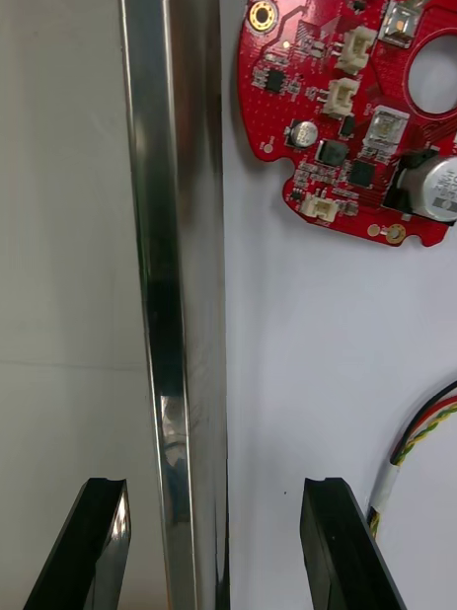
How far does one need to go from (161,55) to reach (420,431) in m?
0.147

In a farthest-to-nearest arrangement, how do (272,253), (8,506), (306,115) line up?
(8,506) → (272,253) → (306,115)

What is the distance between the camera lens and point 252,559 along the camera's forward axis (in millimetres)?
174

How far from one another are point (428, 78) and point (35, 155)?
12.0 centimetres

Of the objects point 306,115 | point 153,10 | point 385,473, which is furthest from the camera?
point 385,473

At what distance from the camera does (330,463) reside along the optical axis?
0.153 m

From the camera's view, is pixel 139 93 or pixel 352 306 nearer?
pixel 139 93

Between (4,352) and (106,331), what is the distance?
0.045 metres

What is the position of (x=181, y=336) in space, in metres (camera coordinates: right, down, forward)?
(-0.013, 0.009, 0.108)

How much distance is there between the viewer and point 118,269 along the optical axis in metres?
0.136

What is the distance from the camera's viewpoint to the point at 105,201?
0.128 m

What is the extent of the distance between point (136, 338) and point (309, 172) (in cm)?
8.3

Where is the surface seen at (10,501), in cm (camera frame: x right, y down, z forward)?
(-10.4, 9.4, 18.1)

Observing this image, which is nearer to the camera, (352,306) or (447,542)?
(352,306)

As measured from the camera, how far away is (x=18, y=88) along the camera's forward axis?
0.117 metres

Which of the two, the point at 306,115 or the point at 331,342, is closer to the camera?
the point at 306,115

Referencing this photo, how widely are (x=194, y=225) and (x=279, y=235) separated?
0.104 ft

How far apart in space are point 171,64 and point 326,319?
8.9 centimetres

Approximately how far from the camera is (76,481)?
0.567 ft

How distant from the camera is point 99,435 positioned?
162 millimetres

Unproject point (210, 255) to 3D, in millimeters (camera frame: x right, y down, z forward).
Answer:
(-5, -15, 117)

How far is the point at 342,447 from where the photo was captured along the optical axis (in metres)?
0.151

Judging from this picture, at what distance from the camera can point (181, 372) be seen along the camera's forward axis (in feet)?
0.368
